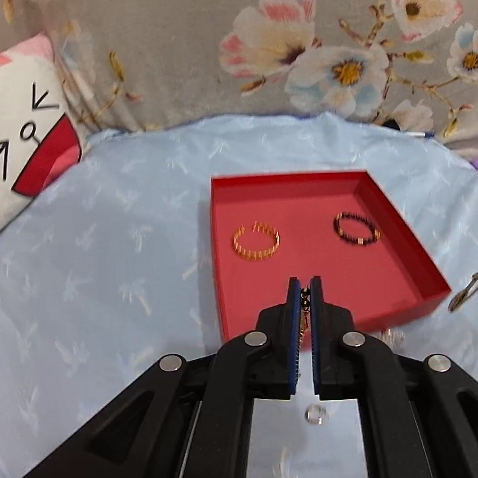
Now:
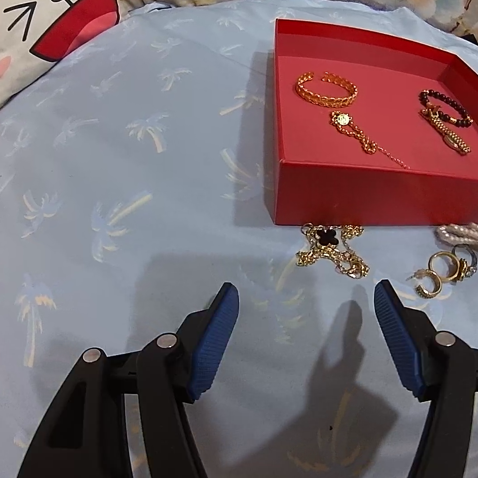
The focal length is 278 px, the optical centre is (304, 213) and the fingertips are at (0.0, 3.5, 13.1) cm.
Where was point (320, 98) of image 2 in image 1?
[251, 252]
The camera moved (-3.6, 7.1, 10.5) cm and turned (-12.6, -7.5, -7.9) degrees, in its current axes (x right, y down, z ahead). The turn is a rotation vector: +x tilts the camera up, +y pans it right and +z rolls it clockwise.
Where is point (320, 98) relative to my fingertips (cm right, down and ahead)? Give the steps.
Match in image 1: (251, 252)
Lens distortion: too large to triangulate
Estimated depth ≈ 22.8 cm
Right of the camera ≈ 1.4 cm
Down from the camera ≈ -10.1 cm
Offset = (right, down, depth) - fingertips = (1.4, -10.1, 22.8) - (0.0, 3.5, 13.1) = (1.4, -13.6, 9.7) cm
Between the fingers? no
